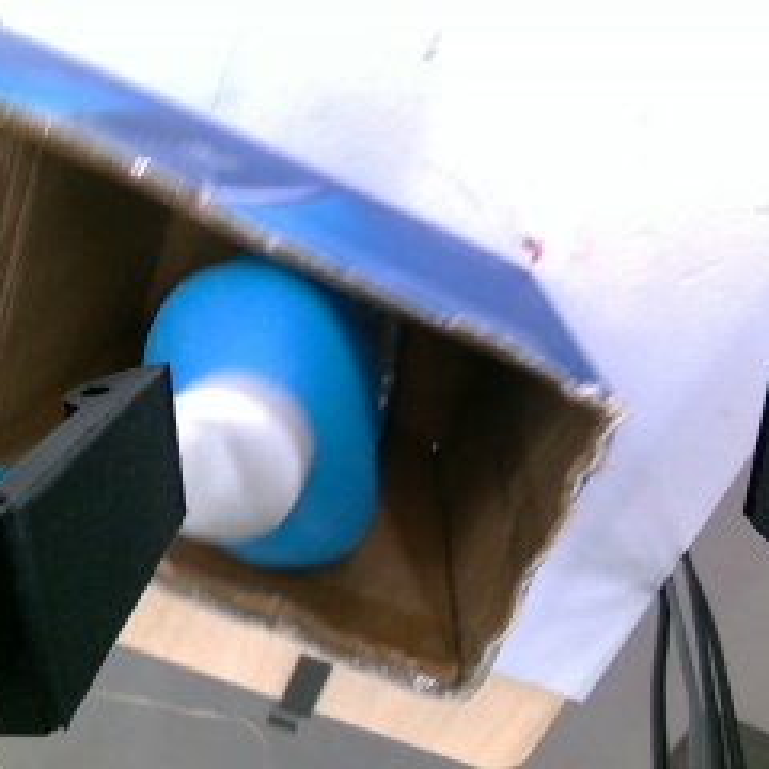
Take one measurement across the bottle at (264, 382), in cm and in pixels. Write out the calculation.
Real size ≈ 8.0 cm
Endpoints: (240, 258), (301, 566)
Apparent size = sqrt((301 - 240)^2 + (566 - 258)^2) = 314 px
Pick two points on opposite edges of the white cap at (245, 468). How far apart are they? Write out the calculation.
Real size ≈ 3.3 cm
Endpoints: (240, 375), (249, 538)
Apparent size = sqrt((249 - 240)^2 + (538 - 375)^2) = 163 px
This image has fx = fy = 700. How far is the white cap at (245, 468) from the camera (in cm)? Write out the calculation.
Depth = focal length * real size / apparent size = 700 * 3.3 / 163 = 14.2 cm
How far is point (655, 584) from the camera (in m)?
0.376
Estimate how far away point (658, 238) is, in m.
0.312
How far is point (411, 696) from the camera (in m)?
0.426
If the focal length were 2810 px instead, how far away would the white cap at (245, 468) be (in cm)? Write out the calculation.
Depth = focal length * real size / apparent size = 2810 * 3.3 / 163 = 56.9 cm
